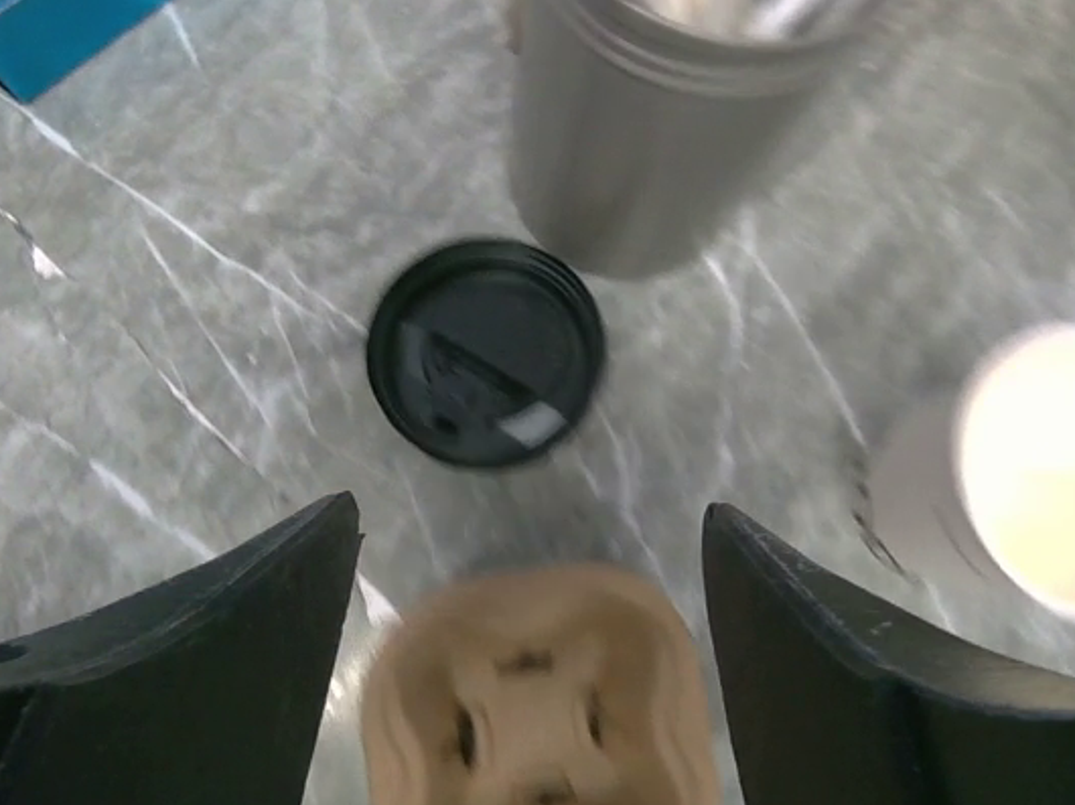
The white paper cup has a depth from the camera of 24 centimetres.
The estimated width of the black lid is 9 centimetres.
The black lid sits 32 centimetres from the camera.
